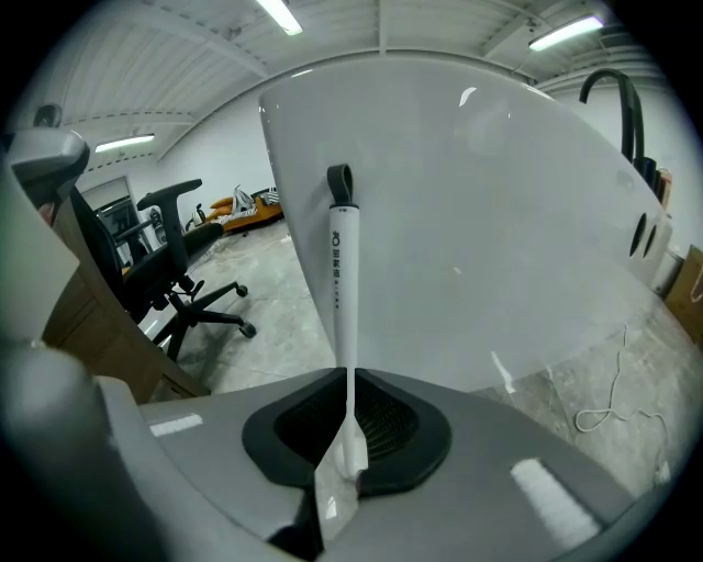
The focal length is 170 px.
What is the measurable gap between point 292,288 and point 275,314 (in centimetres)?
19.8

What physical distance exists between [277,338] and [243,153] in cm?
364.5

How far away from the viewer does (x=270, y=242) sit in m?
1.726

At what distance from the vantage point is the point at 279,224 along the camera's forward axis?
8.239ft

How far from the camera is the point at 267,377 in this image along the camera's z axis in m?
0.456

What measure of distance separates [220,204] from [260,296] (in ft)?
10.303

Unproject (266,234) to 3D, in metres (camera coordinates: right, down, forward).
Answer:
(-1.193, -0.694, 2.111)

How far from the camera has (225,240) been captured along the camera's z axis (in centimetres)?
242.2

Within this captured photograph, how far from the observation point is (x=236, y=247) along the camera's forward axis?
187.1 cm

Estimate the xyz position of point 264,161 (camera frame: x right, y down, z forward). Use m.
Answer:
(-1.615, -2.257, 2.430)

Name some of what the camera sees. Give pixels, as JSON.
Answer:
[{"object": "bathtub", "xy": [473, 218]}, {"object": "black office chair", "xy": [181, 263]}]

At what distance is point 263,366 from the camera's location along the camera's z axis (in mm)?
491

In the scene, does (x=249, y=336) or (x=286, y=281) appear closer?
(x=249, y=336)

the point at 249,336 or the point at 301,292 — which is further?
the point at 301,292

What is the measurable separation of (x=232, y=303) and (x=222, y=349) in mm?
348

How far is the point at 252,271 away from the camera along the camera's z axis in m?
1.149

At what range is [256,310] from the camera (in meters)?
0.749

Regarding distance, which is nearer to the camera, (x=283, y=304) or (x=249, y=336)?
(x=249, y=336)
